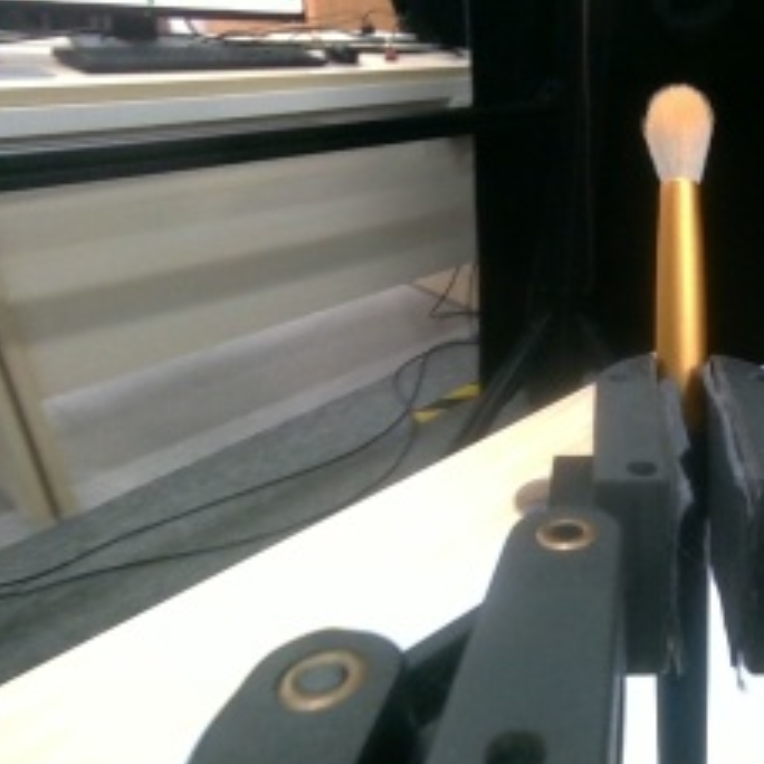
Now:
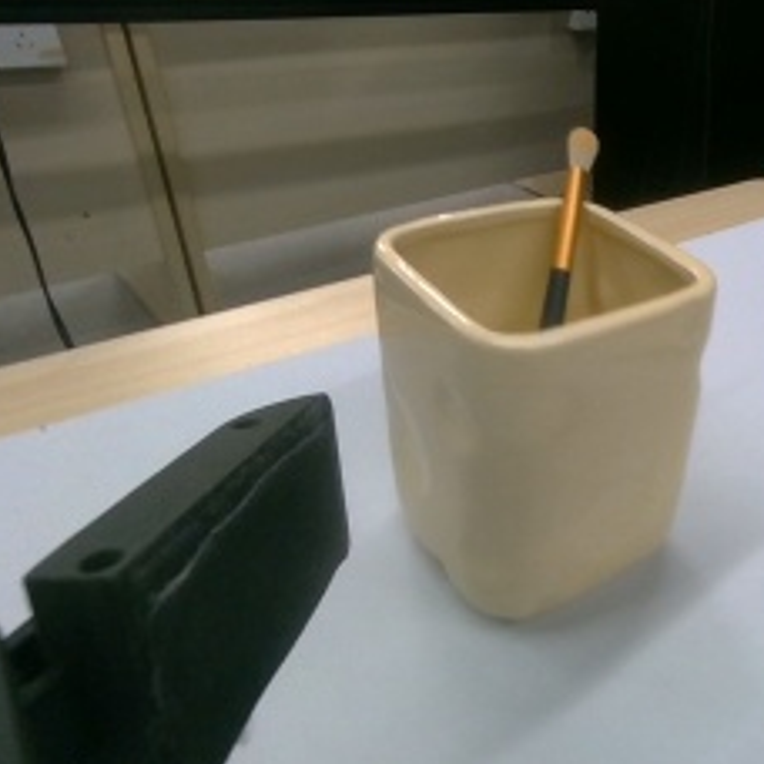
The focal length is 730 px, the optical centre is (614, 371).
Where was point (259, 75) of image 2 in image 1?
[102, 208]
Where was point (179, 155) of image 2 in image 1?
[5, 301]
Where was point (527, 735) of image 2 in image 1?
out of view
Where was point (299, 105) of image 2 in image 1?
[151, 235]
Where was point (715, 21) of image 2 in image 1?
[592, 135]
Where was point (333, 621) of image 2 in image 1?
out of view
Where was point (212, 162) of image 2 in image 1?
[49, 305]
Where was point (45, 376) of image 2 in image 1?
out of view
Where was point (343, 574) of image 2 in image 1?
out of view
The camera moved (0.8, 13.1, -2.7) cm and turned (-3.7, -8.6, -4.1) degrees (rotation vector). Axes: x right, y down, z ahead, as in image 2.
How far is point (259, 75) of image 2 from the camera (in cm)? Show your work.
Same point in image 1: (102, 208)
Lens distortion: small
Corrected for the turn = (102, 208) rotated by (3.7, 8.6, 4.1) degrees = (257, 144)
Parallax in y = 144 − 75 = 69 px
Pixels from centre = 144 − 371 = -227 px
Depth = (focal length × move down − pixels from centre × move ahead) ÷ parallax = (730 × 13.1 − (-227) × (-2.7)) ÷ 69 = (9563 − 612.9) ÷ 69 = 8950.1 ÷ 69 = 129.7 cm
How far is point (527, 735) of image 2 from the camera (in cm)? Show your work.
Same point in image 1: out of view, so can't triangulate
Depth ≈ 20.7 cm
